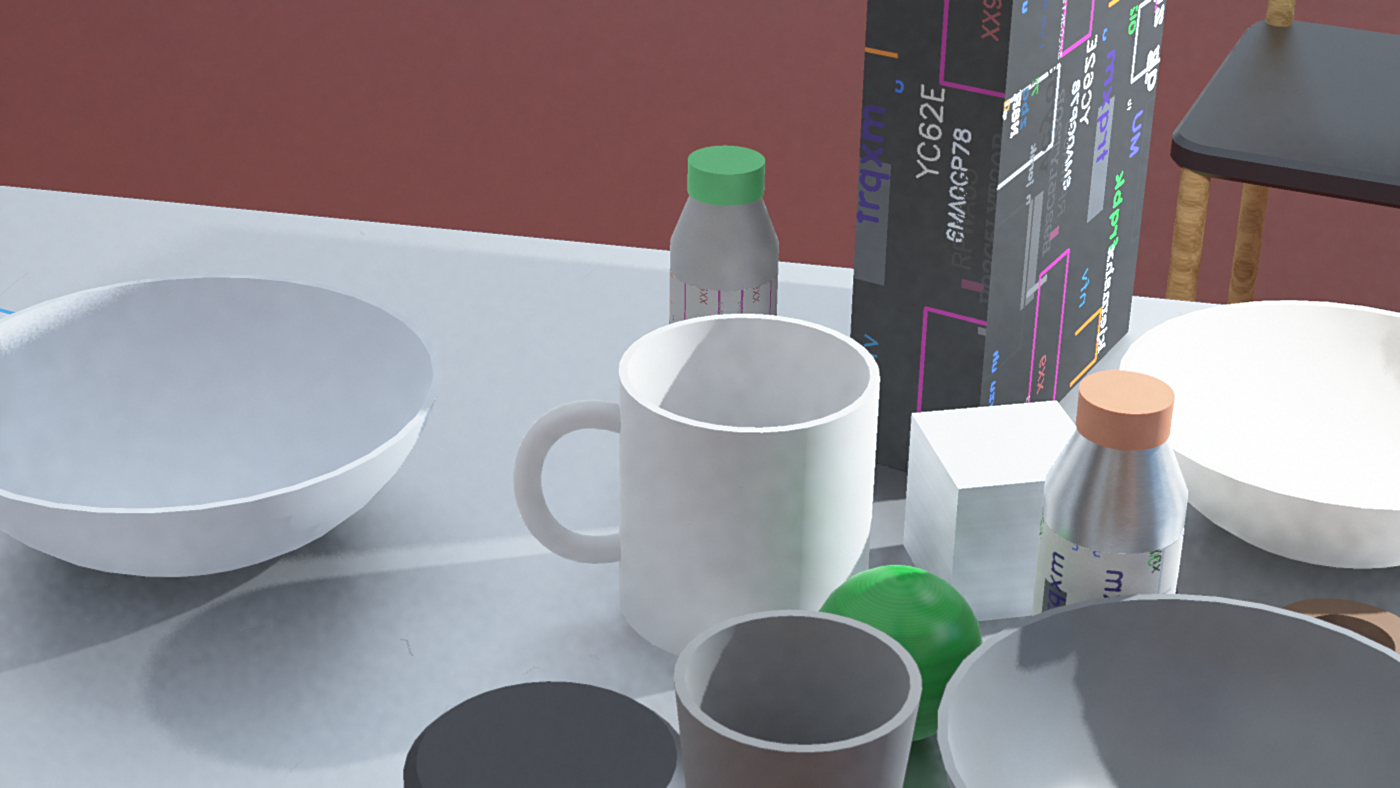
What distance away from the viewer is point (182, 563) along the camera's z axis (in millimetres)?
781

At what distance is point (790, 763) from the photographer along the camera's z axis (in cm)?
57.6

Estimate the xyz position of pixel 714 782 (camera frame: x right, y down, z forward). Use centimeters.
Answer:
(0.4, 10.1, 59.2)

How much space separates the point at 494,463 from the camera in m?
0.90

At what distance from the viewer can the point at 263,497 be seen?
2.500 ft

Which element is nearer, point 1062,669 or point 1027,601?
point 1062,669

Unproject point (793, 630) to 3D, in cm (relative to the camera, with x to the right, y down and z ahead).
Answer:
(2.6, 6.6, 63.1)

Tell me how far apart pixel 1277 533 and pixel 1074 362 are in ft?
0.56

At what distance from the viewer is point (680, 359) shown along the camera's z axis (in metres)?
0.81

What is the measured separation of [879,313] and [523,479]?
0.559ft

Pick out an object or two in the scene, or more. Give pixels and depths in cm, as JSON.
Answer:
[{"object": "mug", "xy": [724, 485], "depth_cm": 74.5}, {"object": "bowl", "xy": [202, 419], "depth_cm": 90.7}]

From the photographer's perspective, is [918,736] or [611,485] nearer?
[918,736]

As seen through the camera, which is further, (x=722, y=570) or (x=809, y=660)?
(x=722, y=570)

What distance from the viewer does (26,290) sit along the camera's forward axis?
1.03 meters

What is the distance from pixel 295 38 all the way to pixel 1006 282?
119.05 inches

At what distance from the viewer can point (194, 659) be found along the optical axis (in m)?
0.78

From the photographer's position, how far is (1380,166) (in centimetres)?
205.7

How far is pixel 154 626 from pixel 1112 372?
34.0 cm
